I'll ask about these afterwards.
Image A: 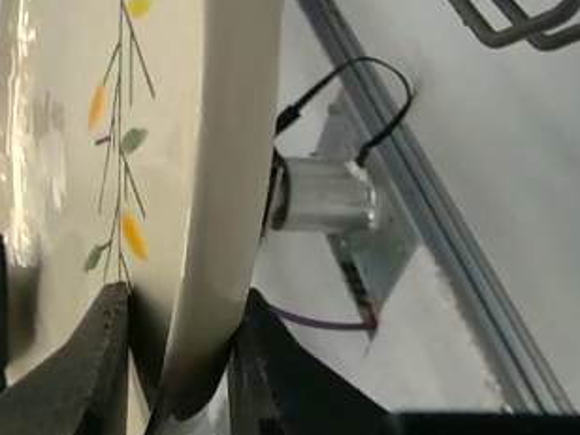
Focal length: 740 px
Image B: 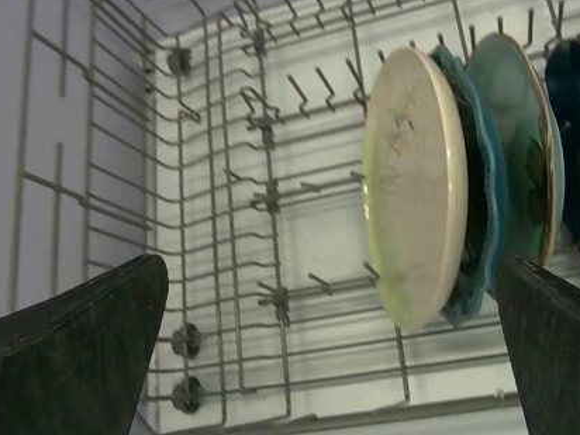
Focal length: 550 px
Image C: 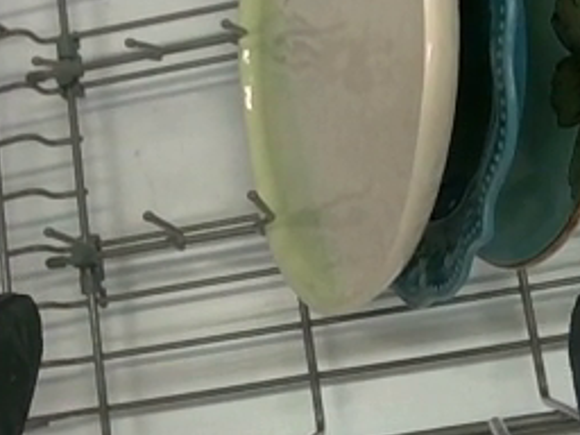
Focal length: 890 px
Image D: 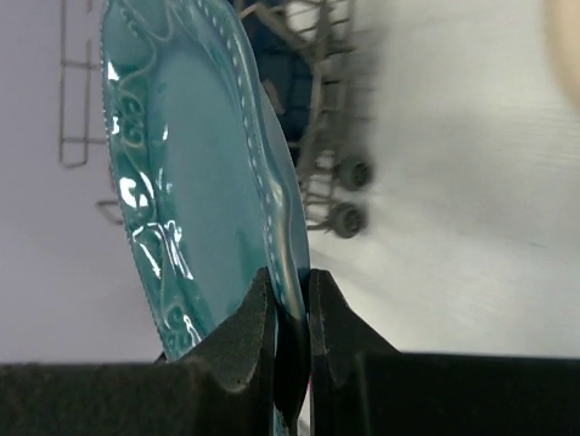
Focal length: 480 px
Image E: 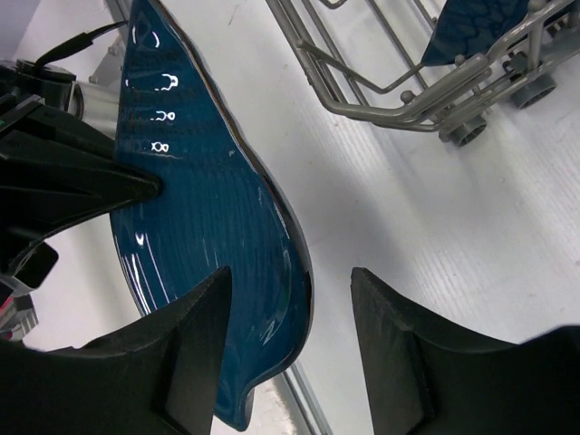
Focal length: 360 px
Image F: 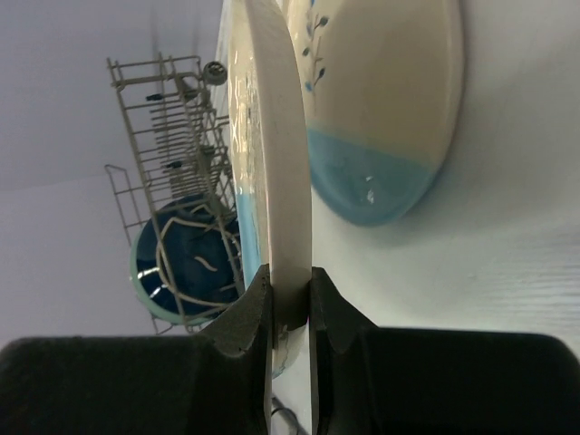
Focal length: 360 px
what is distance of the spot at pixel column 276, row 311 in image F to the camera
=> 11.6 cm
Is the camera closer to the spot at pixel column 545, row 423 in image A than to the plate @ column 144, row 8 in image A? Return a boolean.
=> true
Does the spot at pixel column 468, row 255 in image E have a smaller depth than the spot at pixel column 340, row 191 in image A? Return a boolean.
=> true
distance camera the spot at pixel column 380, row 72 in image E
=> 31.1 cm
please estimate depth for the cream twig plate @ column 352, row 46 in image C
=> 32.8 cm
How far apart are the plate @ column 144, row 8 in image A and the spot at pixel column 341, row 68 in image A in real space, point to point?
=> 53.3 cm
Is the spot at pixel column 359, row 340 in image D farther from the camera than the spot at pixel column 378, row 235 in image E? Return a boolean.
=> false
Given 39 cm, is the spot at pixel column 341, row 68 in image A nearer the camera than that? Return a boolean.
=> false
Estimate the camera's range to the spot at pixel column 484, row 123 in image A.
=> 51.6 cm
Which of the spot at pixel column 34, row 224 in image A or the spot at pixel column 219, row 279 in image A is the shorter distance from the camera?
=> the spot at pixel column 219, row 279 in image A
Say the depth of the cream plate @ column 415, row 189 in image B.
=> 38.1 cm
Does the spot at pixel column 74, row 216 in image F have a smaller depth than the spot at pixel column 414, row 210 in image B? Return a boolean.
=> false
